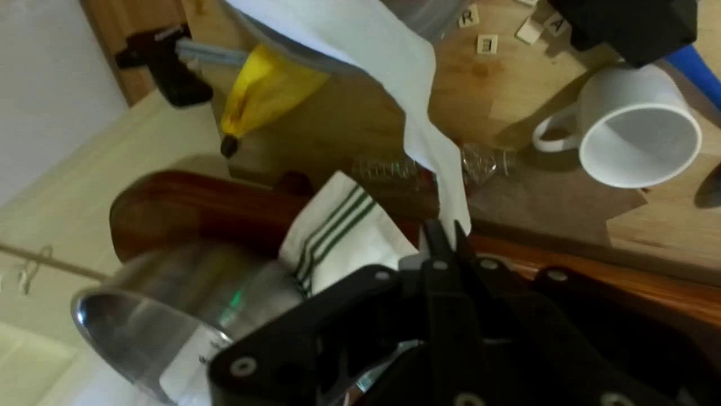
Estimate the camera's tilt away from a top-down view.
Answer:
46 deg.
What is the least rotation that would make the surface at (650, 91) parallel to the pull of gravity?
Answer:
3 deg.
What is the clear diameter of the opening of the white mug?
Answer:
2.9 inches.
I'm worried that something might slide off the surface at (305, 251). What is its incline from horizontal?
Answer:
51 deg.
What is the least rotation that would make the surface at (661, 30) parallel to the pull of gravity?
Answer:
73 deg.
